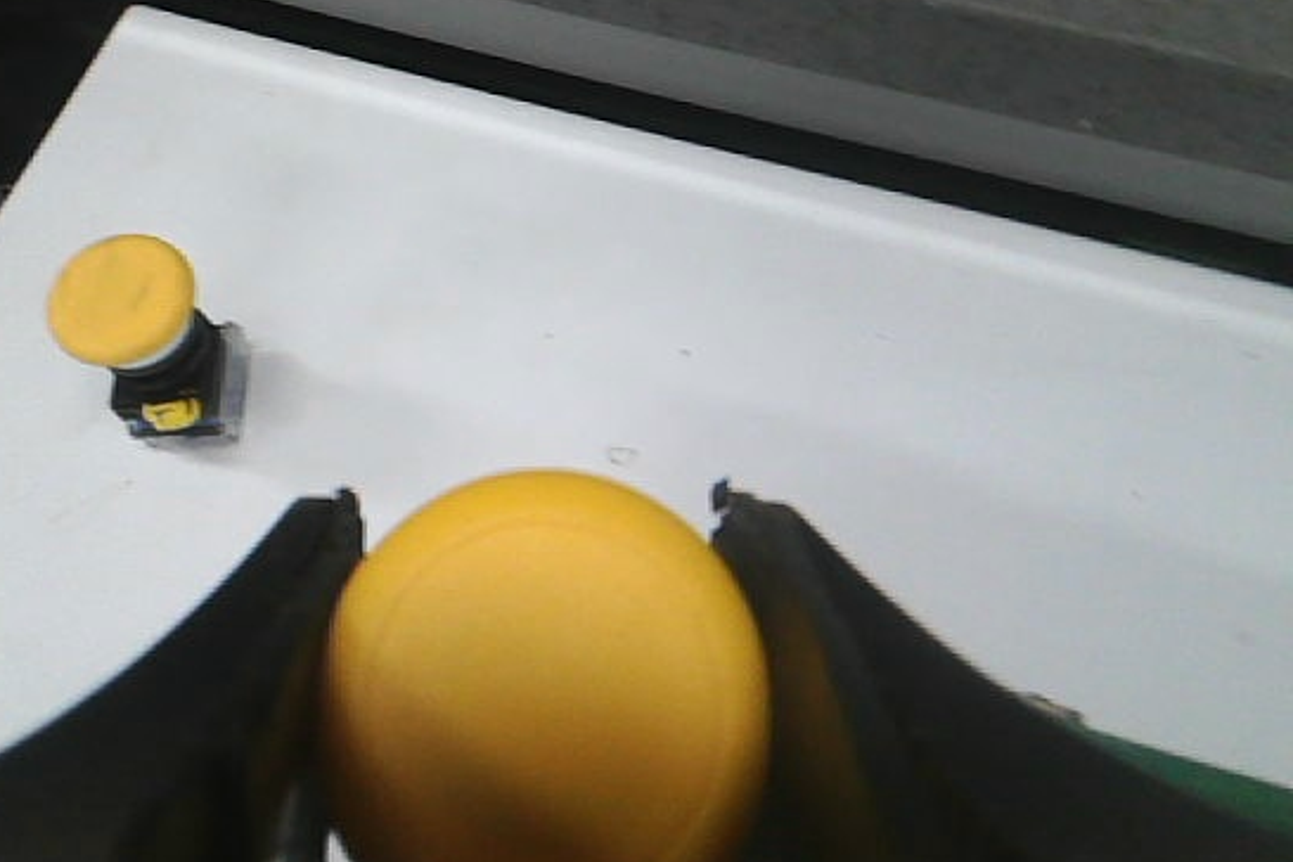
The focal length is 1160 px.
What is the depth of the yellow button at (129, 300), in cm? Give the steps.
Physical size ~ 3.7 cm
Edges: (48, 300), (193, 300)
Apparent size = 193 - 48 = 145 px
Depth = focal length * physical size / apparent size = 1160 * 3.7 / 145 = 29.6 cm
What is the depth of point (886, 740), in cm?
7.9
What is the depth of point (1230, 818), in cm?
6.6
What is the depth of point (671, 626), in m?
0.097
